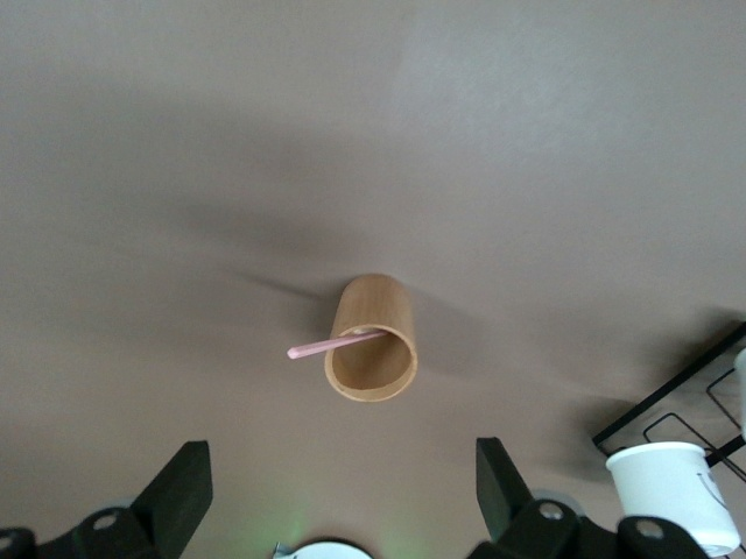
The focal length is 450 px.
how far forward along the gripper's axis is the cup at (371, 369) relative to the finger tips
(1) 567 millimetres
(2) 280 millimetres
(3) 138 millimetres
2
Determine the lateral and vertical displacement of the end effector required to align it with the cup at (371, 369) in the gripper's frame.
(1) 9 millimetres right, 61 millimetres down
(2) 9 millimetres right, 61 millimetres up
1
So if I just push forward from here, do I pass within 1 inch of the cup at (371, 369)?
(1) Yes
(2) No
2
